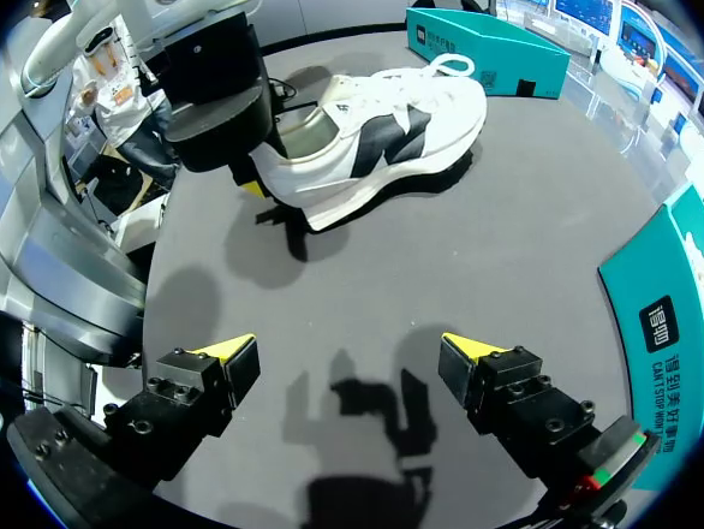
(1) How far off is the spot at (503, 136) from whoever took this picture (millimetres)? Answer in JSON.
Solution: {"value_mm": 329}
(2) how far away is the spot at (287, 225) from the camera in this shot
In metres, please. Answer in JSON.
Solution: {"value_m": 0.30}
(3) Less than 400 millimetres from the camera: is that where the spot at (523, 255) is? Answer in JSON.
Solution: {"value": true}
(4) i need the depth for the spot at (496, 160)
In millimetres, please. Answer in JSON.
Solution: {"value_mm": 308}
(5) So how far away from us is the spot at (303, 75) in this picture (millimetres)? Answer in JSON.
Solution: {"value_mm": 521}
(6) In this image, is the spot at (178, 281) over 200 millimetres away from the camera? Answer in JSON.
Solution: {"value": true}
